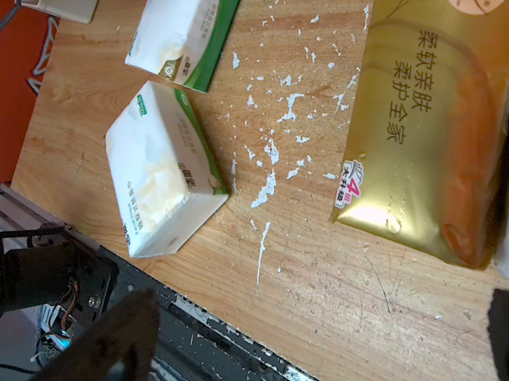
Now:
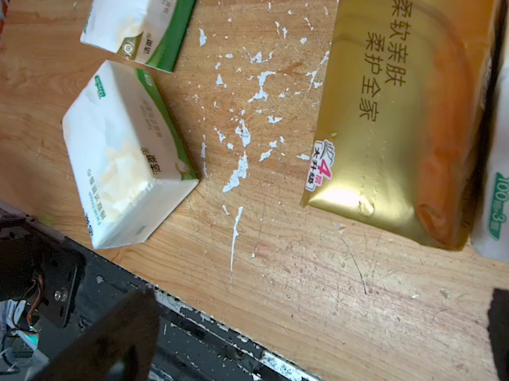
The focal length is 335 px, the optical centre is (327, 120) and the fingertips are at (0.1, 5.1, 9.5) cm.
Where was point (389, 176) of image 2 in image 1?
[415, 195]
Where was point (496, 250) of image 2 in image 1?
out of view
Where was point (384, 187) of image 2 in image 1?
[411, 206]
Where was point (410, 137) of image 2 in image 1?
[435, 159]
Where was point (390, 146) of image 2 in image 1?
[416, 167]
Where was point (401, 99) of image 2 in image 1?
[426, 124]
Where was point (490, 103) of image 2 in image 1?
out of view
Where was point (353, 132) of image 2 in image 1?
[381, 153]
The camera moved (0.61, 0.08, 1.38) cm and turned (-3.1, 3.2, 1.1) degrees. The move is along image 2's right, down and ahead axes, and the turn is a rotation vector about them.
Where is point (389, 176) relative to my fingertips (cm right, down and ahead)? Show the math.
Same point in image 1: (415, 195)
Lens distortion: small
Corrected for the turn = (415, 195) rotated by (3.1, -3.2, -1.1) degrees = (396, 174)
Disparity in x = 396 - 389 = 7 px, too small to triangulate
Depth by eye ≈ 15.5 cm
Right of the camera ≈ 2.9 cm
Down from the camera ≈ 2.4 cm
From the fingertips = (right, down, depth) - fingertips = (2.9, 2.4, 15.5) - (0.1, 5.1, 9.5) = (2.8, -2.7, 6.0) cm
Would the fingertips close on that exact spot? no
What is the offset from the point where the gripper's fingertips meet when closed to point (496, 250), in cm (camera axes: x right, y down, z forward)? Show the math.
Same point in image 1: out of view, so can't triangulate
Depth by eye ≈ 15.1 cm
Right of the camera ≈ 7.7 cm
Down from the camera ≈ 5.5 cm
From the fingertips = (right, down, depth) - fingertips = (7.7, 5.5, 15.1) - (0.1, 5.1, 9.5) = (7.6, 0.4, 5.6) cm
Would the fingertips close on that exact spot? no
